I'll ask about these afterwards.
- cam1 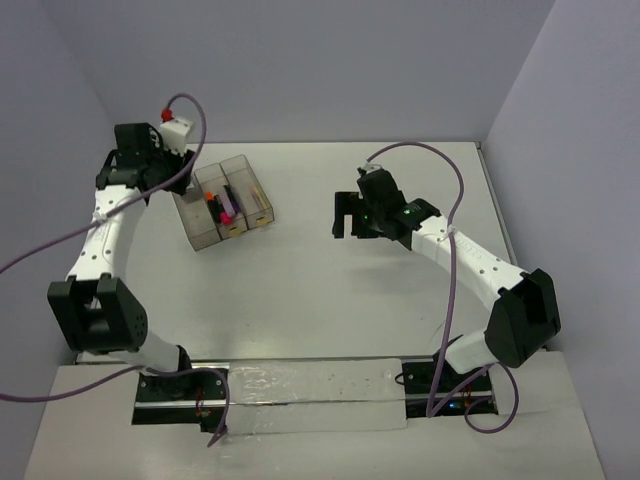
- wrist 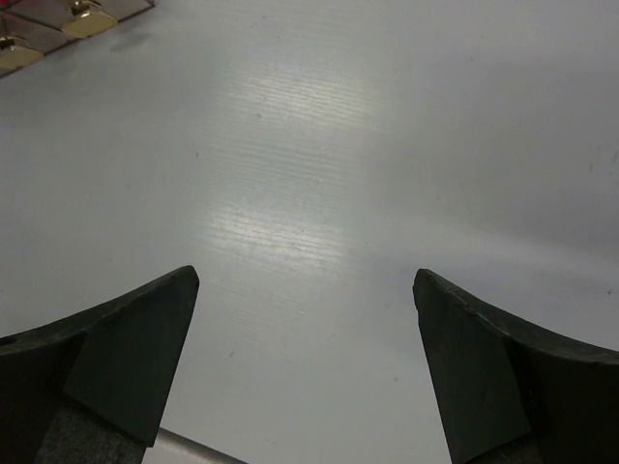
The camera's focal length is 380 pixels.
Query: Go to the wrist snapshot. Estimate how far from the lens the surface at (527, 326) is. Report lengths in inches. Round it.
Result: About 4 in.
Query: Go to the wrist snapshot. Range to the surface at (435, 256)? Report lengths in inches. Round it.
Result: About 11 in.
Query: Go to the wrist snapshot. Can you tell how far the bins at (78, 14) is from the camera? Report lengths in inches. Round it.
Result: About 11 in.
